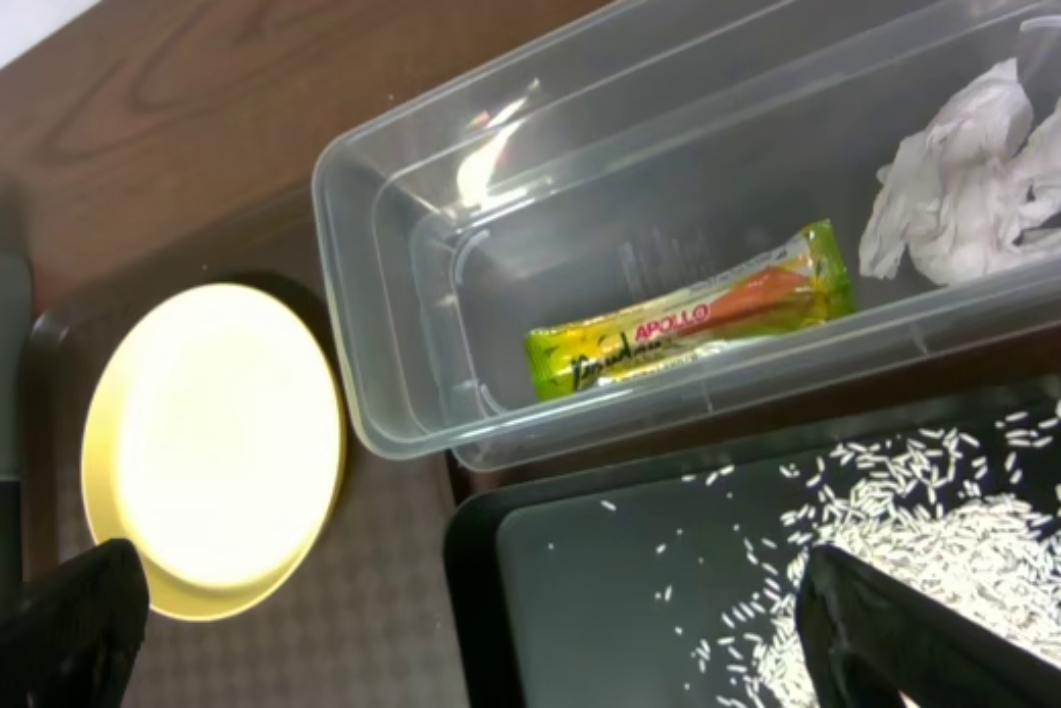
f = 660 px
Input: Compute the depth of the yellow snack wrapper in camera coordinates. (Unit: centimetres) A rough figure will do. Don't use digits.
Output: twenty-six centimetres
